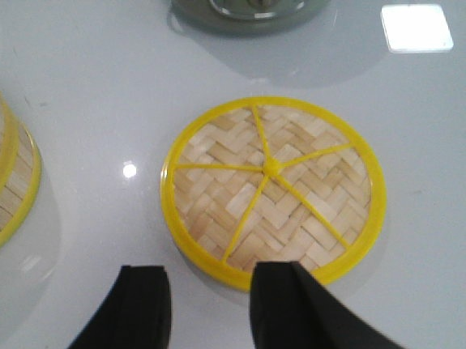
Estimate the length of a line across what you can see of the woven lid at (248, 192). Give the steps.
Physical size ~ 21.7 cm
Edge pixels: (162, 200), (383, 182)
Size in the image = sqrt((383 - 162)**2 + (200 - 182)**2) = 222 px
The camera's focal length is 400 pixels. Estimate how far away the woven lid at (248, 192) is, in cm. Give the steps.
Distance from the camera = focal length * physical size / size in the image = 400 * 21.7 / 222 = 39.1 cm
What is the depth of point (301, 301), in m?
0.10
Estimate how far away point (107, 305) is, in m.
0.09
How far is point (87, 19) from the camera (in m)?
0.55
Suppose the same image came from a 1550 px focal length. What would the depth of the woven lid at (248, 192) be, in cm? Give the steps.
Distance from the camera = focal length * physical size / size in the image = 1550 * 21.7 / 222 = 151.5 cm
